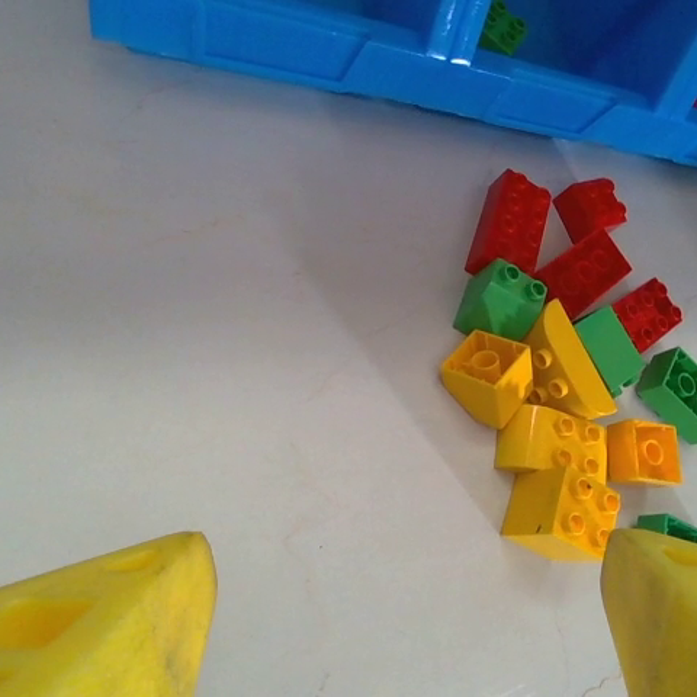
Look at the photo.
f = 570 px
Which direction, as seen by the camera, would carry the green brick located at (674,385) toward the yellow-orange lego located at (487,373) rather than away from it: left or right?
left
If every pixel's x were replaced by width minus x, which side would the yellow brick located at (540,439) land on, right or left?
left
To push the green brick located at (674,385) off the farther of the photo's left and right edges, which side of it do I poke, left or right?
right
